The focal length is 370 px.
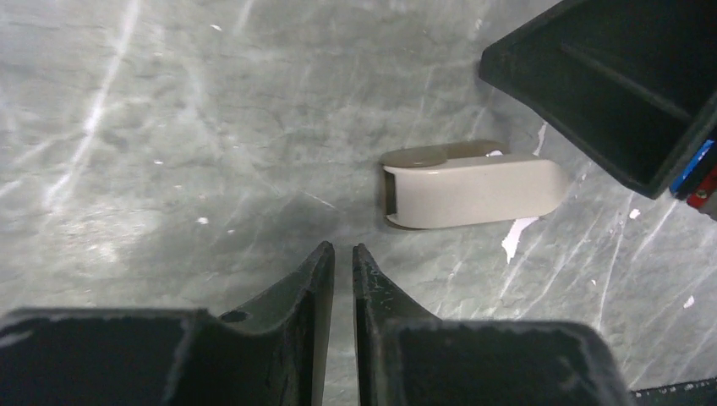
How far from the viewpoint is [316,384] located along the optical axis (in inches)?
3.70

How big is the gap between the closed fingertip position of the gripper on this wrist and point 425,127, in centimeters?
6.2

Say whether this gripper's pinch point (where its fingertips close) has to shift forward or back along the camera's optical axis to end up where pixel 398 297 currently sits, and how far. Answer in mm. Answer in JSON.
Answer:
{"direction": "back", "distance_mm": 61}

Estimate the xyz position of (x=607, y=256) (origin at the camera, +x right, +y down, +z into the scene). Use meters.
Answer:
(0.150, 0.031, 0.216)

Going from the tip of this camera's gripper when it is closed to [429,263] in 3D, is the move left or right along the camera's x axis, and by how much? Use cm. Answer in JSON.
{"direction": "right", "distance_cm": 4.1}

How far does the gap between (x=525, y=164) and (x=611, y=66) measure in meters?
0.037

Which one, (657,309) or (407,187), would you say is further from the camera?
(657,309)

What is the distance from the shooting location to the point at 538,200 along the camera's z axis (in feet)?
0.425

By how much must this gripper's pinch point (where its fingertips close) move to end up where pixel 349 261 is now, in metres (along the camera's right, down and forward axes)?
(0.003, 0.007, 0.012)

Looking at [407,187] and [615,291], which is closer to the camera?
[407,187]

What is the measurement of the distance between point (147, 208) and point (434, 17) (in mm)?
131

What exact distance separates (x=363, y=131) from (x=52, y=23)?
104 mm

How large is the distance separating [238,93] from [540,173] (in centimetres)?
10.9

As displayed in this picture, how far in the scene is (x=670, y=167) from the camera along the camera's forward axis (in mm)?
92

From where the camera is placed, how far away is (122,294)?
136 millimetres

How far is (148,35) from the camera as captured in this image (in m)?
0.116

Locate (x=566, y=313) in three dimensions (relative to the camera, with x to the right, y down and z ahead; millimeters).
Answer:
(126, 65, 219)

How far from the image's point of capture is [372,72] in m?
0.142

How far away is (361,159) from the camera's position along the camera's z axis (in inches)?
5.94

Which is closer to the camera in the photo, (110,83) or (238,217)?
(110,83)

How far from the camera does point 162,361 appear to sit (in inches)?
1.24

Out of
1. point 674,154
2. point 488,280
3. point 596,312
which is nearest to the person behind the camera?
point 674,154

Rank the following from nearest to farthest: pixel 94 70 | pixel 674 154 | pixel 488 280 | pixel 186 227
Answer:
pixel 674 154 → pixel 94 70 → pixel 186 227 → pixel 488 280

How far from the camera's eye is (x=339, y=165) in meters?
0.149

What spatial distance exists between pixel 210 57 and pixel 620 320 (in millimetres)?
281

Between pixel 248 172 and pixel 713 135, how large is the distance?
13.5cm

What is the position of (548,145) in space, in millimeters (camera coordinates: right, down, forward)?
(94, -29, 179)
